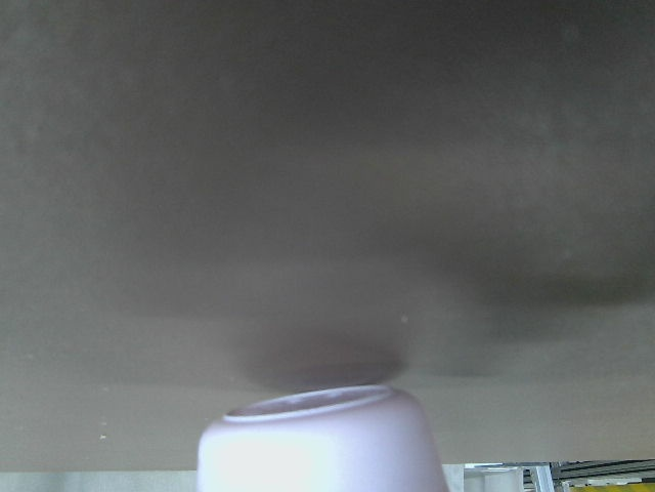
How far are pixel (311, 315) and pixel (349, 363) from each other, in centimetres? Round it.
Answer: They're about 4 centimetres apart.
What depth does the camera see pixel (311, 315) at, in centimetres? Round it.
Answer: Maybe 9 centimetres.
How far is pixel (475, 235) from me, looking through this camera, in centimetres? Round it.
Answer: I'd say 6 centimetres.
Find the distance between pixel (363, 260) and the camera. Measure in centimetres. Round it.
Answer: Maybe 7 centimetres.
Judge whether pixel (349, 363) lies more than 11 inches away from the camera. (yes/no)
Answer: no
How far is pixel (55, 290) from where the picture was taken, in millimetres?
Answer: Roughly 73 millimetres from the viewpoint.
